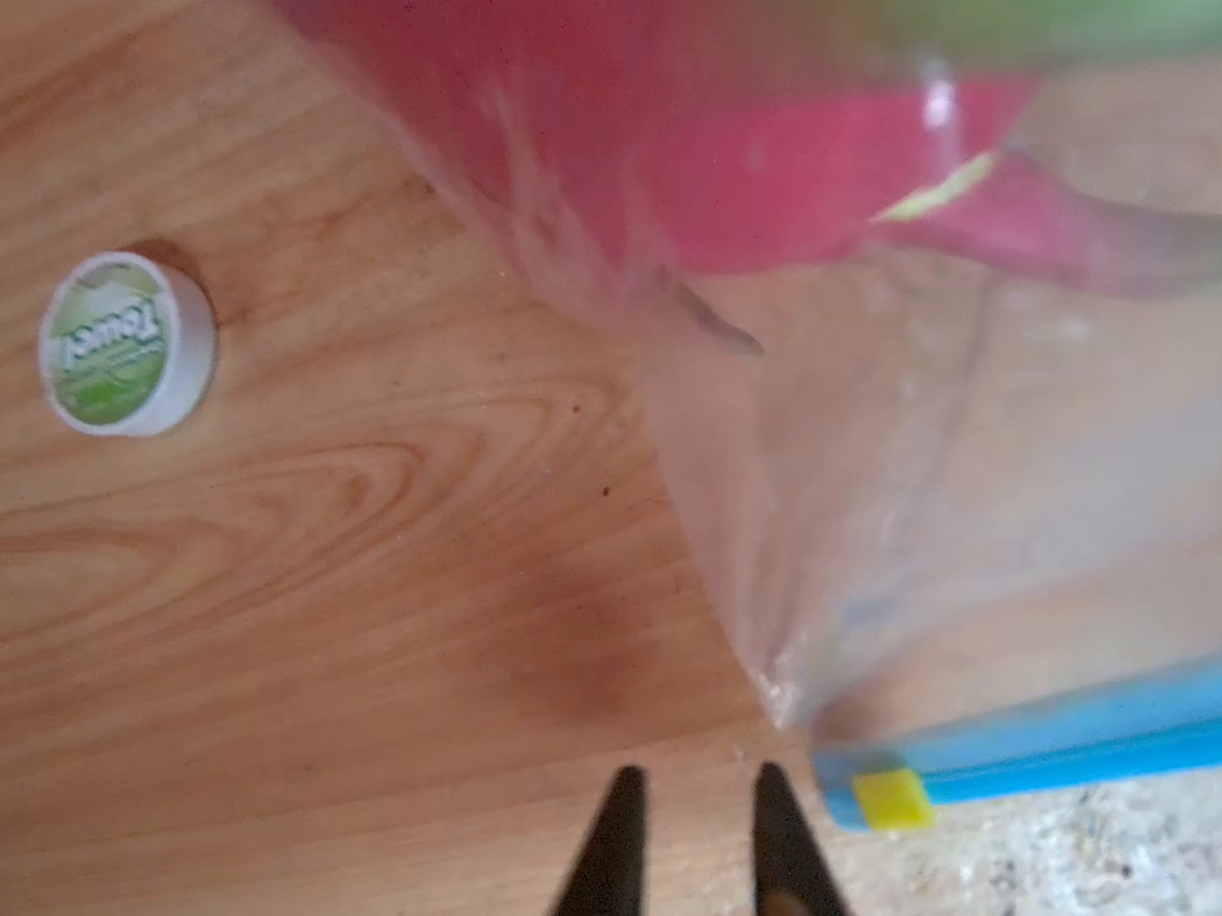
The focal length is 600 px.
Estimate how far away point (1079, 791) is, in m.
0.117
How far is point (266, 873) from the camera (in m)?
0.151
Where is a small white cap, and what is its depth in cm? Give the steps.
Location: (128, 322)
Edges: (124, 435), (129, 252)
Size in pixels = √((129 - 124)² + (435 - 252)²) = 183 px
Physical size ≈ 4.6 cm
Distance = focal length × physical size / size in pixels = 600 × 4.6 / 183 = 15.1 cm
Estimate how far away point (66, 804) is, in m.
0.164
